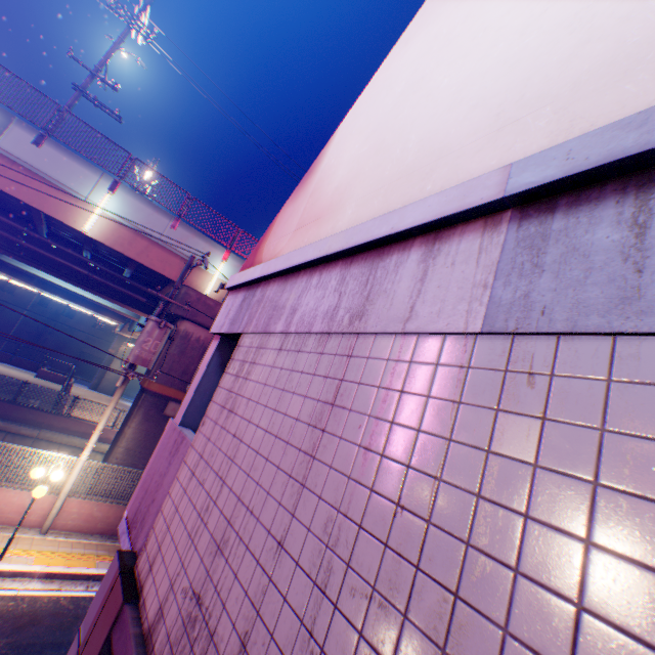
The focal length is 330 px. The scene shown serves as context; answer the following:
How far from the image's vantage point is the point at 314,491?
154 cm

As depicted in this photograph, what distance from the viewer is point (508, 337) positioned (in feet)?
3.84

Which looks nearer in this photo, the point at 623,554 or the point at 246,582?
the point at 623,554

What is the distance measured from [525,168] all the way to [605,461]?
1.12m

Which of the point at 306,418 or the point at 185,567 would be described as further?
the point at 185,567

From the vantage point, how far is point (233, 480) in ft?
6.98

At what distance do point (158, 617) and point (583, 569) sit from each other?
2.47 metres

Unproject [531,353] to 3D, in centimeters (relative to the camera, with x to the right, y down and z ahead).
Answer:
(68, 9, 108)

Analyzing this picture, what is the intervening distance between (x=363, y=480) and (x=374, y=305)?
89 centimetres

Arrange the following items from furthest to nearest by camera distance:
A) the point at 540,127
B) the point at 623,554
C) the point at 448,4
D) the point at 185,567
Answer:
the point at 448,4 → the point at 185,567 → the point at 540,127 → the point at 623,554

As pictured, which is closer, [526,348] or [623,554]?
[623,554]

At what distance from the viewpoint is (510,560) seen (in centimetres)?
89

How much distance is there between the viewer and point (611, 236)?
1044 millimetres

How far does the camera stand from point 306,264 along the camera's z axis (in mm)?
2648

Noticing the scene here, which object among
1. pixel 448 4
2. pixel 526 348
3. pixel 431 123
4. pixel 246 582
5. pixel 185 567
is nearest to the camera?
pixel 526 348

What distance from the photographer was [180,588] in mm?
2023

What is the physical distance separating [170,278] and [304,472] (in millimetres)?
14704

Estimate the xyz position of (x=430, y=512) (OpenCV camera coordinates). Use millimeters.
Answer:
(346, 621, 1101)

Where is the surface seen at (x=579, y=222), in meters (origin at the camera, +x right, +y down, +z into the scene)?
(0.88, -0.37, 1.14)

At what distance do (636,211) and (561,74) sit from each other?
3.31 feet

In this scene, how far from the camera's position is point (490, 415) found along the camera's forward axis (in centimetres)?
110

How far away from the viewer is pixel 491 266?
4.39ft

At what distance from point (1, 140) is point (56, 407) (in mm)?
15214
